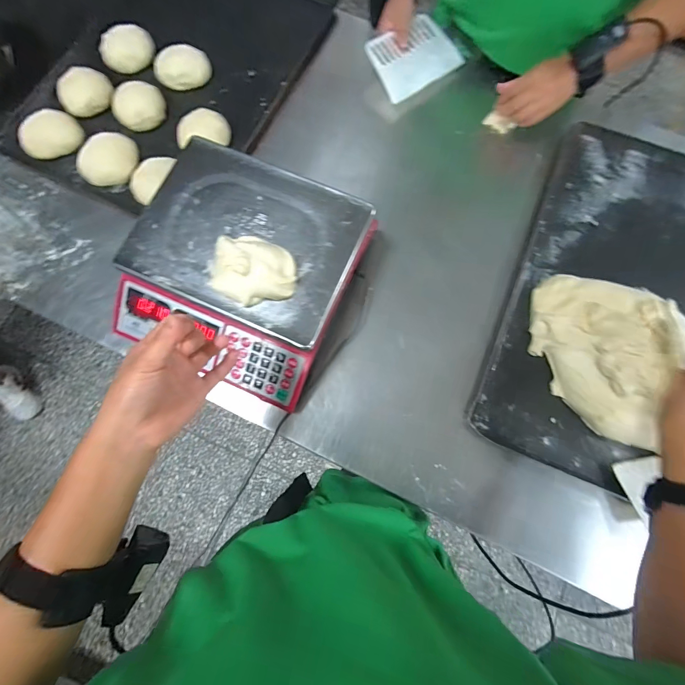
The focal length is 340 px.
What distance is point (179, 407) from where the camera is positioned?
29.9 centimetres

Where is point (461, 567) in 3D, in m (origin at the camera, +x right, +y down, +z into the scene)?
(0.401, 0.763, 1.167)

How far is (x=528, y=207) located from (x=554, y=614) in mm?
1312

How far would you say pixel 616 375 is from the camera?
46.2cm

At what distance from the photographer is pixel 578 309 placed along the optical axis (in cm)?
50.3

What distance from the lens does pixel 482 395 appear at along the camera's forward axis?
20.58 inches

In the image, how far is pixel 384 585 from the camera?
267 millimetres

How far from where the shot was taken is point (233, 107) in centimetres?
65.1

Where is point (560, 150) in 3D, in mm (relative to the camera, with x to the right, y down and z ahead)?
(393, -348, 624)

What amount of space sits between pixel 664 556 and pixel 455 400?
26.8 cm

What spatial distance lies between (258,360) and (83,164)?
48.6 centimetres

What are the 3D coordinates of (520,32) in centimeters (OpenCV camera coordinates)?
(30.3, -52.6, 58.6)

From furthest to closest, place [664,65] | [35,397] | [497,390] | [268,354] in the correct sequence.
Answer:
[664,65] > [35,397] > [497,390] > [268,354]

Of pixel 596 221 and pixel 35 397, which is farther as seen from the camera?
pixel 35 397

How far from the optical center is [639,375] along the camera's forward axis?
452mm

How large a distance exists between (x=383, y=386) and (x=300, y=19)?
2.385ft

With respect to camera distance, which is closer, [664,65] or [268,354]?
[268,354]

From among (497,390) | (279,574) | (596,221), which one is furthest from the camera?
(596,221)

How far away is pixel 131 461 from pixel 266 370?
229mm

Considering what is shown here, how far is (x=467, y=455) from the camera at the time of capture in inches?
19.98

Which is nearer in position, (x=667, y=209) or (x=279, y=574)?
(x=279, y=574)

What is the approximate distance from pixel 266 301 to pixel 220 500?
3.417 feet

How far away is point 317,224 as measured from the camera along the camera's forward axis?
47.4cm
